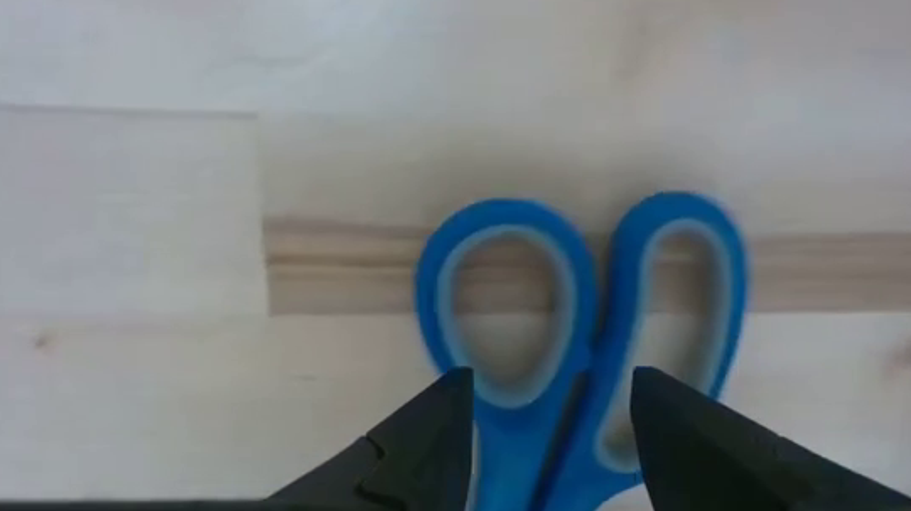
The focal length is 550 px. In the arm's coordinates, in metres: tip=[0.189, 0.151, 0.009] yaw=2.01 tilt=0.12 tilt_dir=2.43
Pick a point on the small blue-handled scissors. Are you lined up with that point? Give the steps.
Small blue-handled scissors: at (579, 349)
Where the gripper would land: (537, 343)
Error right in the image ~ 0.009 m
Error up in the image ~ 0.000 m
Image right, in the arm's axes = (cos(yaw), sin(yaw)) = (cos(2.01), sin(2.01)) = (-0.425, 0.905)
Image up, in the arm's axes = (-sin(yaw), cos(yaw)) = (-0.905, -0.425)
Move = error right * image right + error up * image up = 0.009 * (-0.425, 0.905) + 0.000 * (-0.905, -0.425) = (-0.004, 0.008) m
Target = tip + move = (0.189, 0.151) + (-0.004, 0.008) = (0.185, 0.159) m
Distance to move = sqrt((-0.004)**2 + 0.008**2) = 0.009 m
Lined up (within 0.02 m)? 0.009 < 0.02, so yes
